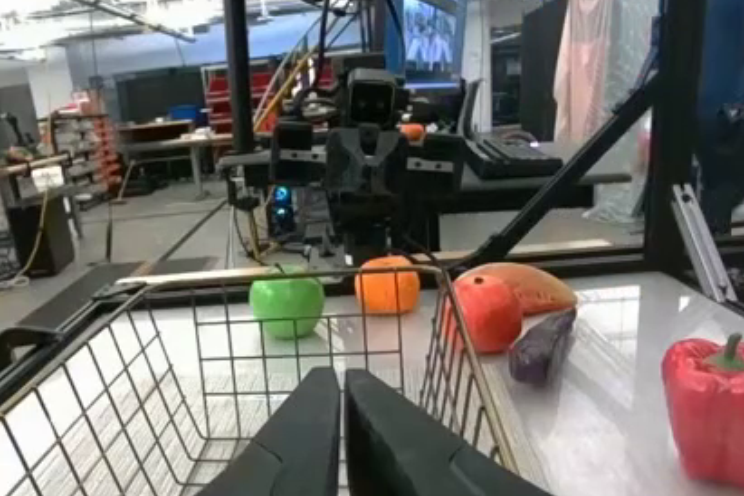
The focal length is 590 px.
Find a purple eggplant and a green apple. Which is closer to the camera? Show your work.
Purple eggplant: at (538, 353), depth ~ 47.1 cm
Green apple: at (285, 299), depth ~ 56.5 cm
Compare the depths: 47.1 < 56.5
Closer: purple eggplant
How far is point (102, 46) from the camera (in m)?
4.829
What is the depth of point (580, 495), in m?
0.352
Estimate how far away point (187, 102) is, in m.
4.823
